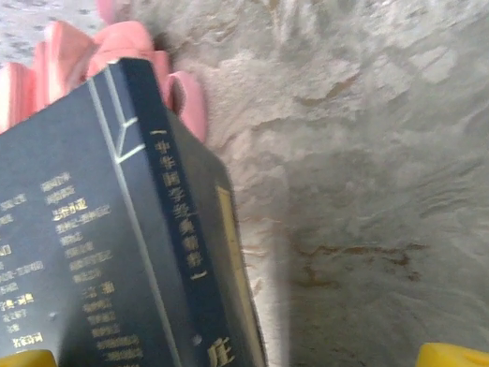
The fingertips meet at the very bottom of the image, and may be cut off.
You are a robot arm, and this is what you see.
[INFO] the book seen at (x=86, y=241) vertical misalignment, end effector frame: Up: 3.2 cm.
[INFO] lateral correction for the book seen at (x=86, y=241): Left.
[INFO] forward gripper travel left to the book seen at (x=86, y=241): 0.6 cm.
